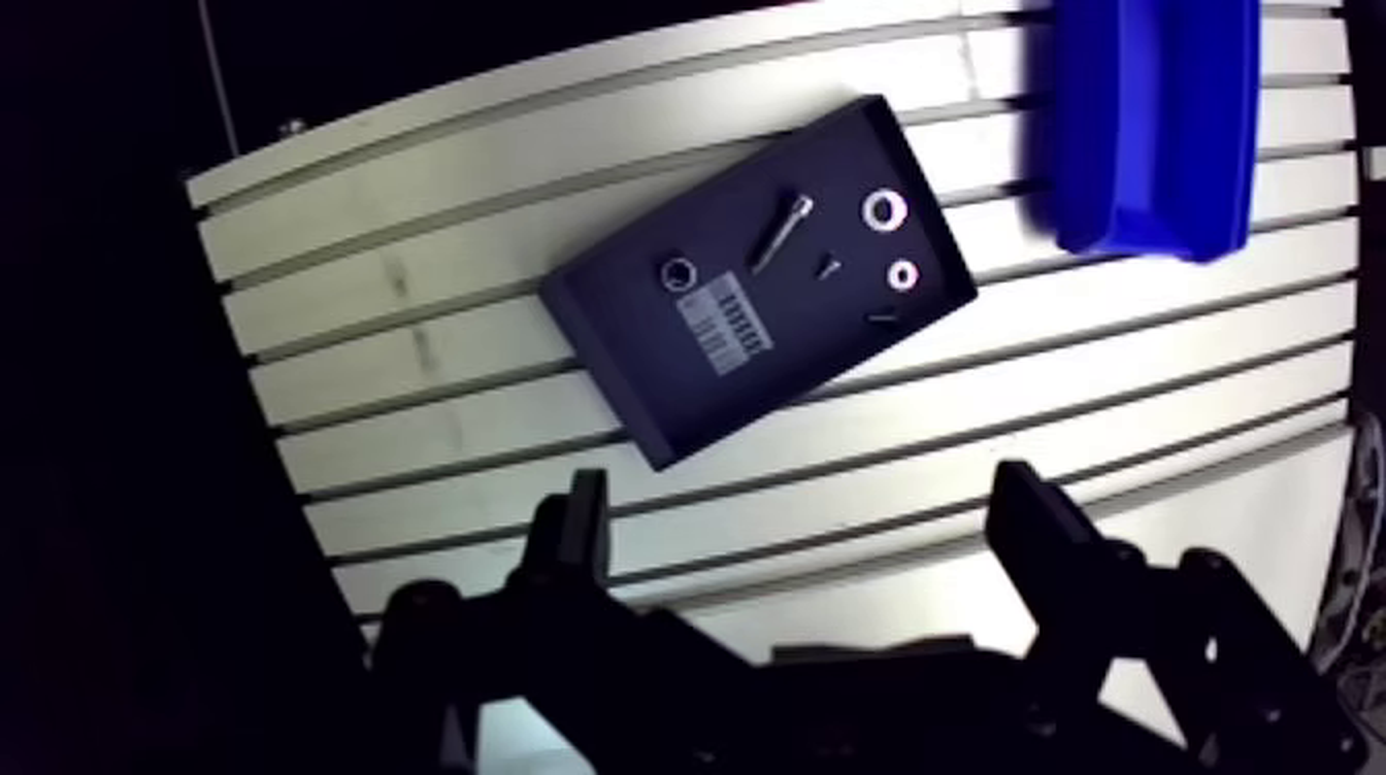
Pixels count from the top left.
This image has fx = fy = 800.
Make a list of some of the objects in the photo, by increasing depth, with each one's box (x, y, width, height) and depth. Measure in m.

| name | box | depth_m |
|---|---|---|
| blue plastic bin | [1054, 0, 206, 262] | 0.396 |
| metal washer | [860, 188, 48, 45] | 0.414 |
| metal washer | [887, 258, 33, 35] | 0.431 |
| black tray | [540, 97, 436, 373] | 0.434 |

